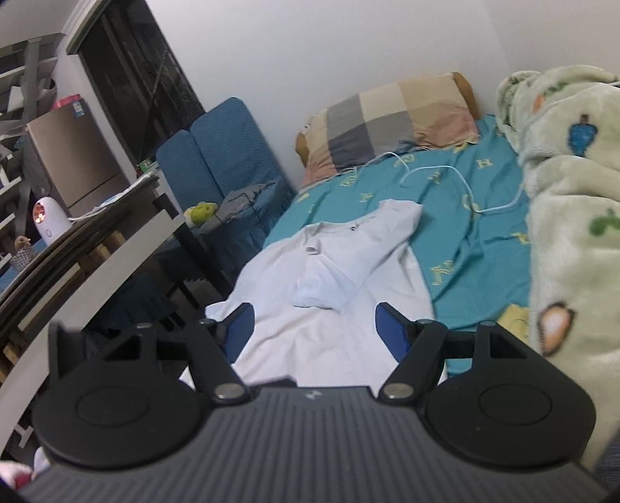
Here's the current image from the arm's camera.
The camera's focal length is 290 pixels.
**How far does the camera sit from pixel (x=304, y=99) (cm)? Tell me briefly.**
Pixel (x=304, y=99) sits 129.0 centimetres from the camera.

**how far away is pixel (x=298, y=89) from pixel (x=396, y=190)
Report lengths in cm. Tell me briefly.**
The segment joining pixel (x=396, y=190) and pixel (x=298, y=89) has a length of 86.3 centimetres.

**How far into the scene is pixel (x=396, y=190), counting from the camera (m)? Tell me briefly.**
The camera is separated from pixel (x=396, y=190) by 0.736 metres.

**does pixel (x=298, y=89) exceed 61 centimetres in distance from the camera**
yes

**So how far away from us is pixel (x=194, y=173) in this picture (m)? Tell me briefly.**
Seen from the camera, pixel (x=194, y=173) lies at a depth of 1.518 metres.

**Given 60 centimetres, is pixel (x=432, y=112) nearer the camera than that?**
no

